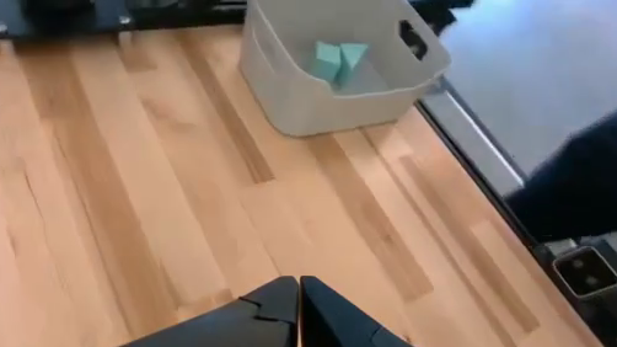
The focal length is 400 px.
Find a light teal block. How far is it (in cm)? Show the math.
Position in the image: (353, 49)
Edge pixels: (350, 78), (354, 43)
Size in the image = sqrt((354 - 350)**2 + (78 - 43)**2) = 35 px
Actual size ~ 3.8 cm
Depth = focal length * actual size / size in the image = 400 * 3.8 / 35 = 43.4 cm
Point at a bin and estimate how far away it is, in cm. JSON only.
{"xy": [310, 108], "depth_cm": 37.6}
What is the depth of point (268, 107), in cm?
39.5
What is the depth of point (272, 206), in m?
0.356
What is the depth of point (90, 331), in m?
0.265
